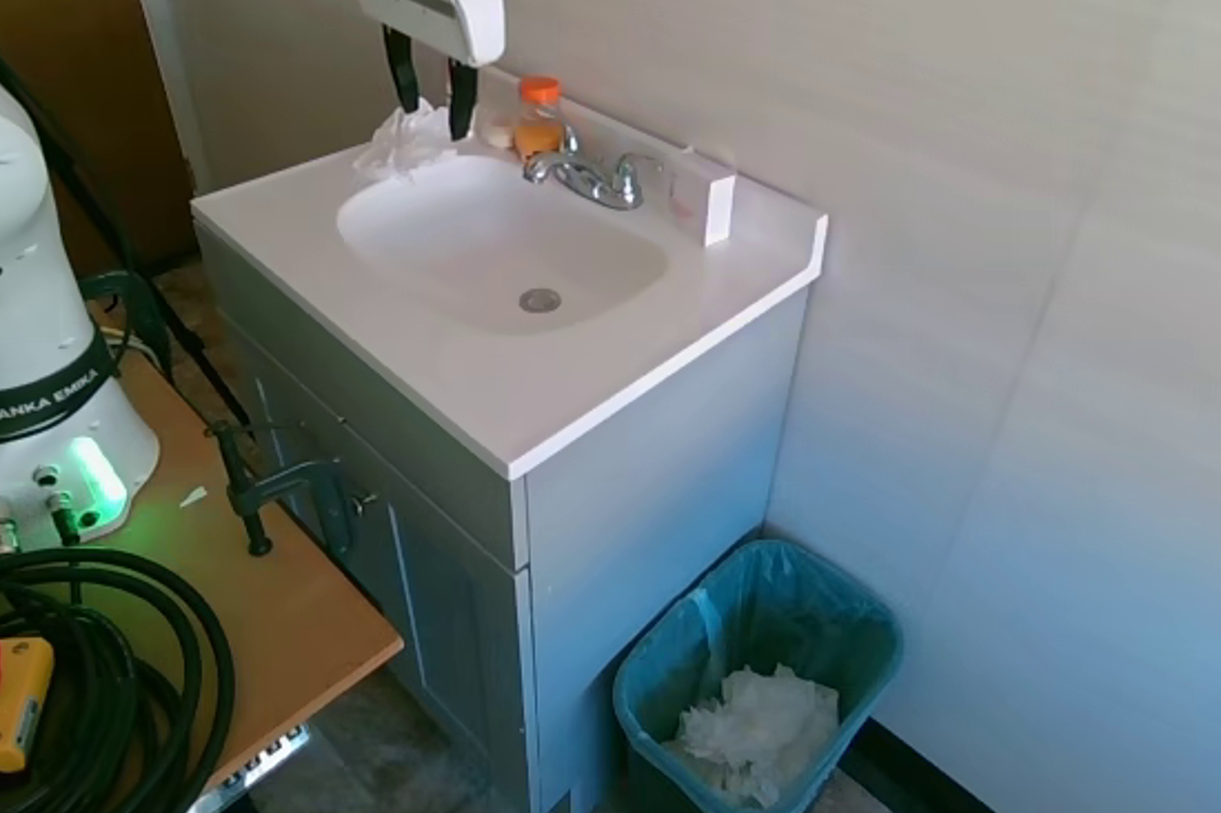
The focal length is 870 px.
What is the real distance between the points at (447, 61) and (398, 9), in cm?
7.5
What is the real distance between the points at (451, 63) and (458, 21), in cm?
5.6
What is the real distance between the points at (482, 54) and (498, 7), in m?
0.045
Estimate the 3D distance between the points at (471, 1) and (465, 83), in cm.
10.1
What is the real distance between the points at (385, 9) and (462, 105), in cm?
12.5
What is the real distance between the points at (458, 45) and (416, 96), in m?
0.151
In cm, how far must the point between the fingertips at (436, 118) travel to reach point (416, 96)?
4.2
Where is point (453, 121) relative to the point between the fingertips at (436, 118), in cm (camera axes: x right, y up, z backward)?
2.8, -1.1, 4.3
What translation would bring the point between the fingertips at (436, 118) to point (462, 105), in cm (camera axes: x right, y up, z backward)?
3.8, 0.3, 5.0
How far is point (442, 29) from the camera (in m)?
0.831
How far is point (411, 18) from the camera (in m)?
0.860
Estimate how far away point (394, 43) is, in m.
0.913
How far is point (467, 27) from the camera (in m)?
0.798
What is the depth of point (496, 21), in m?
0.813
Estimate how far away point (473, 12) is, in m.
0.792
